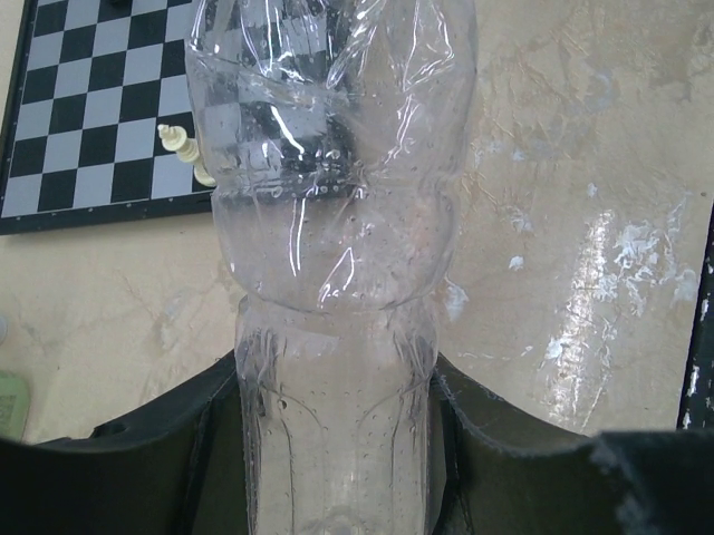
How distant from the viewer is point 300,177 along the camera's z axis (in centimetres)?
7.9

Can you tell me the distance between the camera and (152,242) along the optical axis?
349 mm

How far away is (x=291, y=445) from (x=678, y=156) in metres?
0.314

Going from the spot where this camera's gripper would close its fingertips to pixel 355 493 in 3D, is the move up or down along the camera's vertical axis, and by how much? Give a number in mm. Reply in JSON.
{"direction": "down", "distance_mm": 21}

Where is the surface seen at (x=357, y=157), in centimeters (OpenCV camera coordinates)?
(-0.1, -2.1, 7.9)

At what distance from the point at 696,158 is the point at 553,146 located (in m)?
0.088

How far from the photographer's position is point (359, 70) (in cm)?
8.1

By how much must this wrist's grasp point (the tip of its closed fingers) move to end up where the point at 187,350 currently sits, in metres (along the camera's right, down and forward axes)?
(-0.123, 0.035, 0.174)

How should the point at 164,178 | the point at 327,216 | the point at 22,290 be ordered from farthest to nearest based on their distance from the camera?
the point at 22,290 > the point at 164,178 > the point at 327,216

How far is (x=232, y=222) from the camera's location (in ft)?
0.287

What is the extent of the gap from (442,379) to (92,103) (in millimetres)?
405

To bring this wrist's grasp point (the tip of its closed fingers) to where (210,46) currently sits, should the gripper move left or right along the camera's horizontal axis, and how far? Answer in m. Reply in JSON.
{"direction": "left", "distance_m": 0.021}

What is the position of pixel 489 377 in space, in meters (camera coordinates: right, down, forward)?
(0.079, 0.067, 0.275)

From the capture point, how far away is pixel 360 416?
0.283ft

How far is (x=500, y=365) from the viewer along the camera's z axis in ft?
0.905

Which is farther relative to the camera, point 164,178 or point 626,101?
point 164,178

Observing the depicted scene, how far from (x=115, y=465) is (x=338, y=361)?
42 millimetres

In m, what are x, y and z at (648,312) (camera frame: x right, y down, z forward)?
(0.175, 0.026, 0.265)

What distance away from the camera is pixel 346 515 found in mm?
90

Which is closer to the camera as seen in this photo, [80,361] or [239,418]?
[239,418]

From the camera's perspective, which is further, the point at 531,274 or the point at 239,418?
the point at 531,274

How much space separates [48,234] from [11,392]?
0.437ft

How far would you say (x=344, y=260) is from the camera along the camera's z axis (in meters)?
0.081

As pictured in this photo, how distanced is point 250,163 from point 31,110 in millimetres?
423

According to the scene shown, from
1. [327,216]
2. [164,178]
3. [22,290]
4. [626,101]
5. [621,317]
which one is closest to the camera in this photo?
[327,216]

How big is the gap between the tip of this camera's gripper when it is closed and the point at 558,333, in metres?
0.181

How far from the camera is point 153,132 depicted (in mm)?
347
